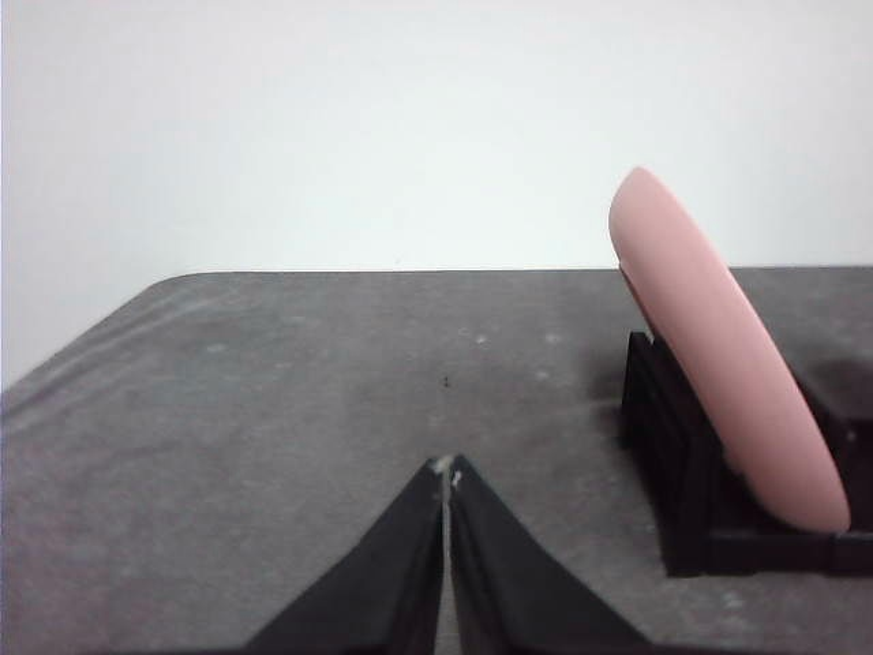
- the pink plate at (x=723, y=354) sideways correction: 0.103 m right.
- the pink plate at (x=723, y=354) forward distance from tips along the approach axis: 0.111 m.
